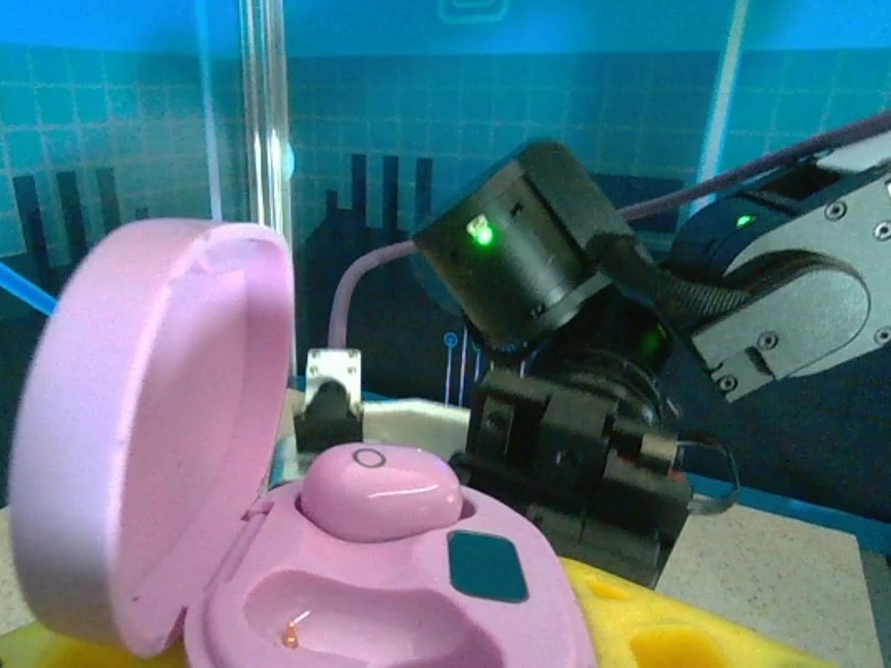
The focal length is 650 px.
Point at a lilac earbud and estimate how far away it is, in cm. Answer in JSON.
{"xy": [368, 494], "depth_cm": 8.5}
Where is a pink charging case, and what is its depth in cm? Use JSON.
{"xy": [411, 628], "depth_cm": 7.2}
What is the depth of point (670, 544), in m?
0.175
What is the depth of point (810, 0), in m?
0.520
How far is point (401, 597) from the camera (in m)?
0.073
